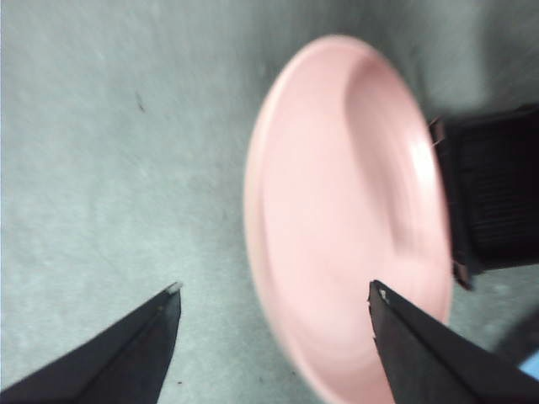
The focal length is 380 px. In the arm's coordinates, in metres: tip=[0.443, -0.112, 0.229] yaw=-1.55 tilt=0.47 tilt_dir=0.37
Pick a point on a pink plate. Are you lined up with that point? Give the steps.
Pink plate: pixel (345, 208)
Going straight down, the gripper lands at: (305, 269)
Error right in the picture: about 0.023 m
Error up in the picture: about 0.036 m
Picture right, in the arm's axes = (cos(yaw), sin(yaw)) = (cos(-1.55), sin(-1.55)) = (0.021, -1.000)
Picture up, in the arm's axes = (-sin(yaw), cos(yaw)) = (1.000, 0.021)
Move = error right * picture right + error up * picture up = 0.023 * (0.021, -1.000) + 0.036 * (1.000, 0.021) = (0.036, -0.022) m
Target = tip + move = (0.443, -0.112) + (0.036, -0.022) = (0.479, -0.134) m
Distance to move = sqrt(0.036^2 + (-0.022)^2) = 0.042 m
Lined up (within 0.02 m)? 0.042 >= 0.02, so no
